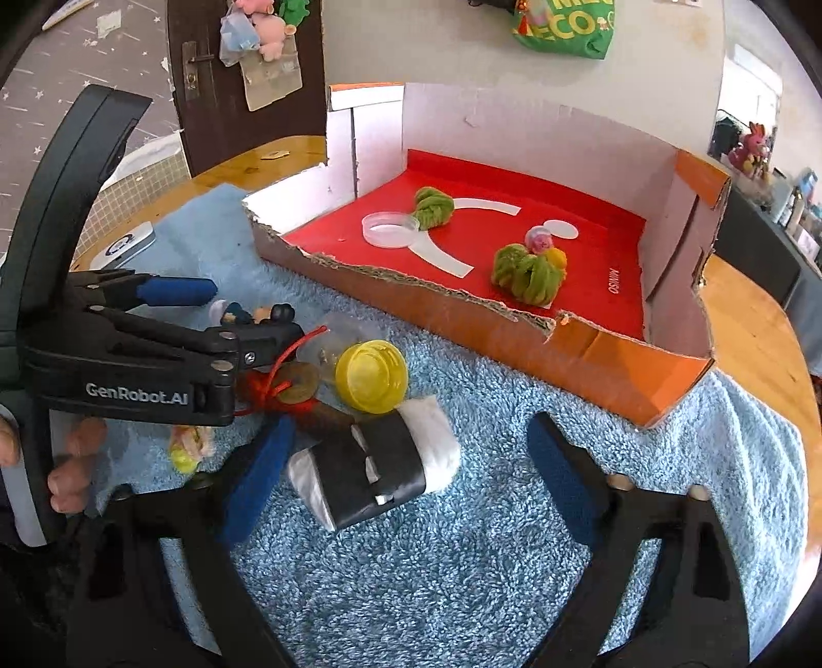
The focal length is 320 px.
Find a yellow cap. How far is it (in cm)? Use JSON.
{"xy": [371, 376], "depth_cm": 13.2}
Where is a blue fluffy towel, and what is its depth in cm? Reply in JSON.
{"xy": [463, 566], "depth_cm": 8.9}
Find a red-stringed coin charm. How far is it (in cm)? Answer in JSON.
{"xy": [293, 388], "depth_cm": 12.8}
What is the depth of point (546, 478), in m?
0.089
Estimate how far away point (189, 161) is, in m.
0.886
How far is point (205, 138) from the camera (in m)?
0.898
